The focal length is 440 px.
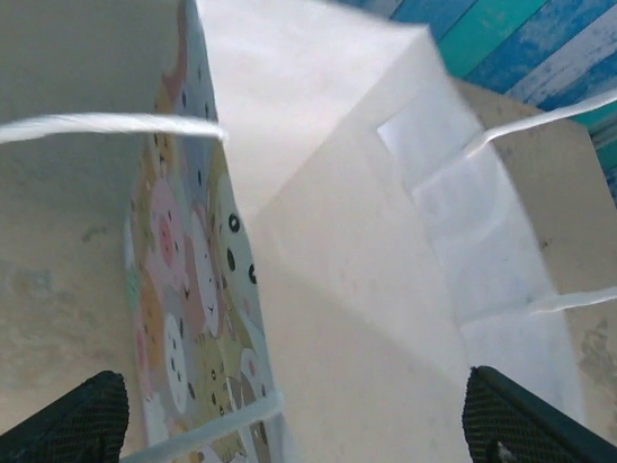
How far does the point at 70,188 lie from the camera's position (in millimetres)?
365

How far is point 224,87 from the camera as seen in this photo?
205 millimetres

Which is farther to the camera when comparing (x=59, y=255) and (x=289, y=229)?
(x=59, y=255)

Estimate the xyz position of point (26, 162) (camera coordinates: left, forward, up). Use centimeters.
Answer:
(23.5, 35.5, 5.7)

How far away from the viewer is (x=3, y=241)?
32.6 centimetres

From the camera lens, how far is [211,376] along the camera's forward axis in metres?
0.166

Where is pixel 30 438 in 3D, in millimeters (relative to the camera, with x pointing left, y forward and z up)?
(41, 62, -30)

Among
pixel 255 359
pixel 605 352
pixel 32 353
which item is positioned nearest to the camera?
pixel 255 359

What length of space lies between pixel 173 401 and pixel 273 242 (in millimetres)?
141

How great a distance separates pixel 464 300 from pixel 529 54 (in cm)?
65.5

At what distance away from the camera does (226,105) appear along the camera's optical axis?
0.220 m

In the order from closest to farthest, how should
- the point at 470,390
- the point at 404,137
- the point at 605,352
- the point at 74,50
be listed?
1. the point at 470,390
2. the point at 404,137
3. the point at 74,50
4. the point at 605,352

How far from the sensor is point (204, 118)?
143mm

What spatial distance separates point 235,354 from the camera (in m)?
0.134

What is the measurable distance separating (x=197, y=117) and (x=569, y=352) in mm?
164

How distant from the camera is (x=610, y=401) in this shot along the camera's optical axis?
59.6 cm

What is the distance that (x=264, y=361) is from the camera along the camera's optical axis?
11.0cm

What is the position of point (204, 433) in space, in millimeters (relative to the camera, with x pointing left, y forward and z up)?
(26, 107, -50)

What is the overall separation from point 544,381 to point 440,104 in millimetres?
123

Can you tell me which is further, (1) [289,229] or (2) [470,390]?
(1) [289,229]

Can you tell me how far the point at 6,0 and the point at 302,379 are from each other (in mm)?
439

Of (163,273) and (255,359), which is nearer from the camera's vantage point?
(255,359)

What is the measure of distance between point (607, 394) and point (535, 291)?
1.826ft
